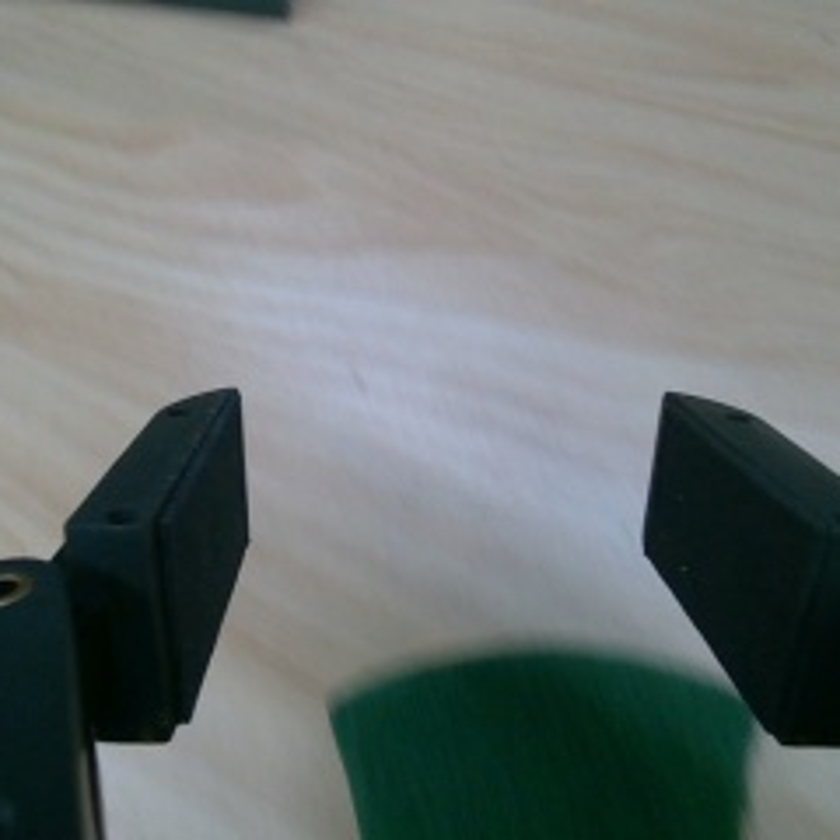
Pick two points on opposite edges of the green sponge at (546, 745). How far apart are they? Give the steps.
True size ≈ 7.1 cm
Edge pixels: (337, 745), (747, 745)
Size in the image = 747 - 337 = 410 px
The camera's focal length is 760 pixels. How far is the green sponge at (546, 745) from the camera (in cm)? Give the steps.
Distance = focal length × true size / size in the image = 760 × 7.1 / 410 = 13.2 cm
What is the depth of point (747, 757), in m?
0.131
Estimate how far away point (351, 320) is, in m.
0.206
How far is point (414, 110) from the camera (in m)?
0.238
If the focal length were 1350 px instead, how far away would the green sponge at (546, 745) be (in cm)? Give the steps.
Distance = focal length × true size / size in the image = 1350 × 7.1 / 410 = 23.4 cm
